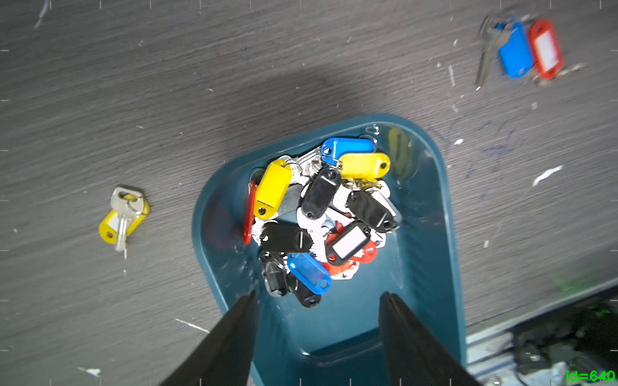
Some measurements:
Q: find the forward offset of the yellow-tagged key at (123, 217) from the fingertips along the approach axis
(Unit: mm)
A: Approx. 88 mm.
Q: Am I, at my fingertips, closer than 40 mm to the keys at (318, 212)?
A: No.
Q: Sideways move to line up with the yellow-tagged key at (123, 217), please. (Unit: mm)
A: 159 mm to the left.
